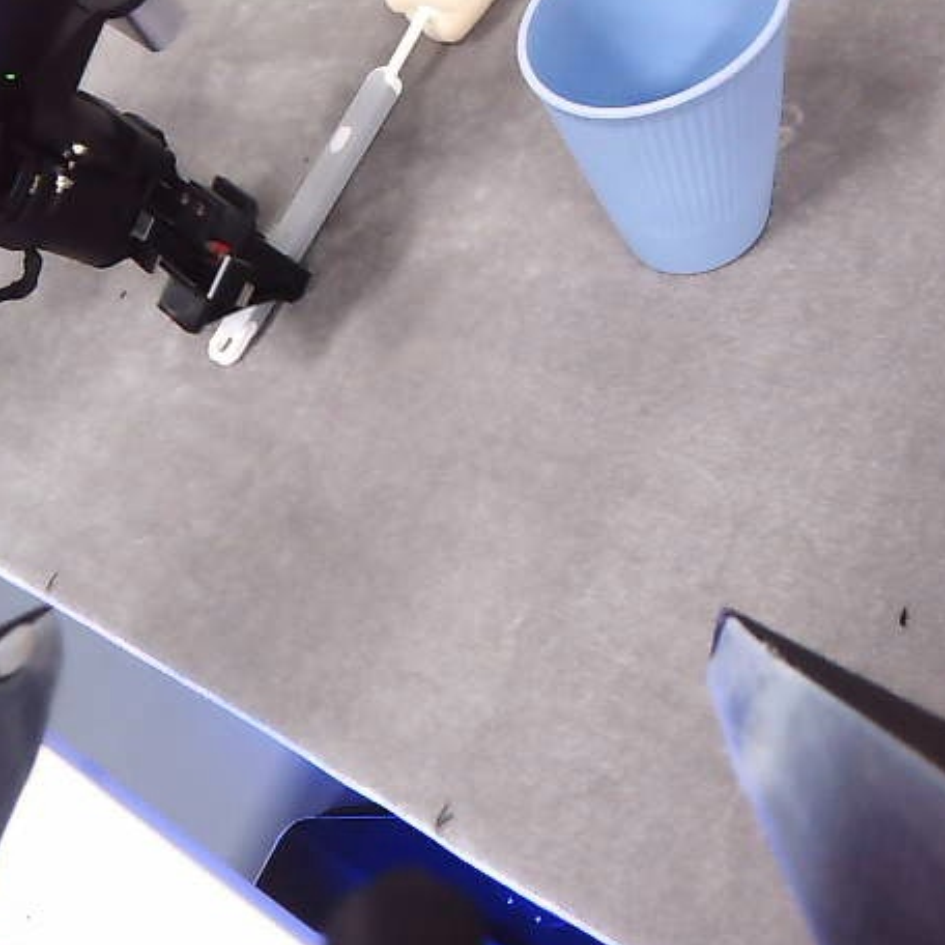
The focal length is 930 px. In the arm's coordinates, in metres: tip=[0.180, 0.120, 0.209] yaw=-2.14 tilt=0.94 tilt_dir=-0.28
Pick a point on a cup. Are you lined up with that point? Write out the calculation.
Cup: pixel (664, 102)
Where the gripper would land if lowered straight down: (613, 827)
Error right in the image ≈ 0.054 m
Error up in the image ≈ 0.179 m
Image right, in the arm's axes = (cos(yaw), sin(yaw)) = (cos(-2.14), sin(-2.14)) = (-0.539, -0.842)
Image up, in the arm's axes = (-sin(yaw), cos(yaw)) = (0.842, -0.539)
Move = error right · image right + error up · image up = 0.054 · (-0.539, -0.842) + 0.179 · (0.842, -0.539) = (0.122, -0.142) m
Target = tip + move = (0.180, 0.120) + (0.122, -0.142) = (0.302, -0.022) m
Distance to move = √(0.122² + (-0.142)²) = 0.187 m
Lined up (within 0.02 m)? 0.187 ≥ 0.02, so no
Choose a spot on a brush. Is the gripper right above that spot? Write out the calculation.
Brush: pixel (345, 144)
Where the gripper would land if lowered straight down: (613, 827)
Error right in the image ≈ -0.091 m
Error up in the image ≈ 0.315 m
Image right, in the arm's axes = (cos(yaw), sin(yaw)) = (cos(-2.14), sin(-2.14)) = (-0.539, -0.842)
Image up, in the arm's axes = (-sin(yaw), cos(yaw)) = (0.842, -0.539)
Move = error right · image right + error up · image up = -0.091 · (-0.539, -0.842) + 0.315 · (0.842, -0.539) = (0.314, -0.093) m
Target = tip + move = (0.180, 0.120) + (0.314, -0.093) = (0.494, 0.027) m
Distance to move = √(0.314² + (-0.093)²) = 0.327 m
Lined up (within 0.02 m)? 0.327 ≥ 0.02, so no
